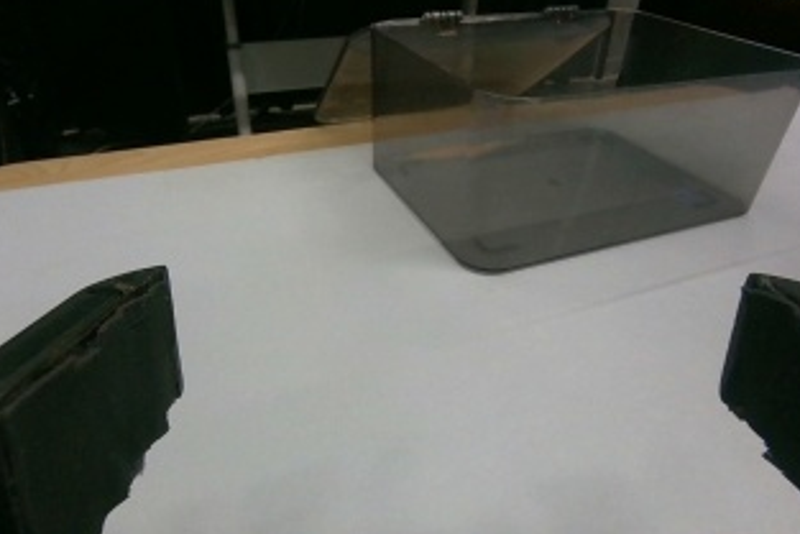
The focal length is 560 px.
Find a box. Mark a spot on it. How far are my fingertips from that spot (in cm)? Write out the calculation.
Where the fingertips would meet: at (446, 308), depth ≈ 11.4 cm
Box: at (581, 126), depth ≈ 27.1 cm
Forward = object depth - fingertip depth = 27.1 - 11.4 = 15.7 cm
Right of the fingertips ≈ 8.0 cm
Down from the fingertips ≈ -7.9 cm
Distance = √(forward² + right² + down²) = √(15.7² + 8.0² + (-7.9)²) = 19.3 cm
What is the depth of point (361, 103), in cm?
47.0
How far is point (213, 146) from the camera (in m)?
0.471
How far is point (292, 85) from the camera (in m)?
1.764
